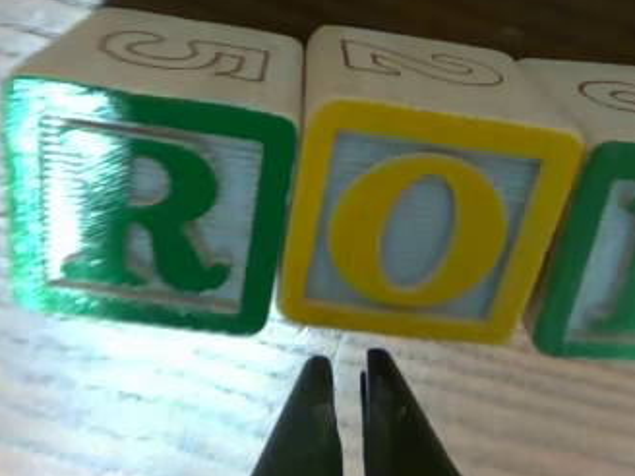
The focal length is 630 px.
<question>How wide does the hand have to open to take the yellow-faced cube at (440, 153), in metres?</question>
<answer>The yellow-faced cube at (440, 153): about 0.029 metres.</answer>
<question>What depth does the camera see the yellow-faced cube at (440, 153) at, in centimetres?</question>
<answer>I'd say 6.6 centimetres.</answer>
